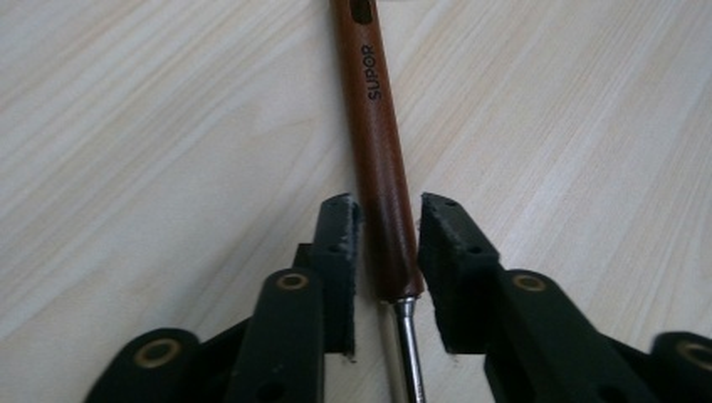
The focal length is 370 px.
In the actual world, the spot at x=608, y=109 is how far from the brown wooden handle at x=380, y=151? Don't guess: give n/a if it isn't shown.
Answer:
11.9 centimetres
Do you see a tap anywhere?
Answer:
no
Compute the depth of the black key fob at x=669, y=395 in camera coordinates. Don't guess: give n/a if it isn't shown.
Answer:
n/a
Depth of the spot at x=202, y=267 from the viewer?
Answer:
12.6 centimetres
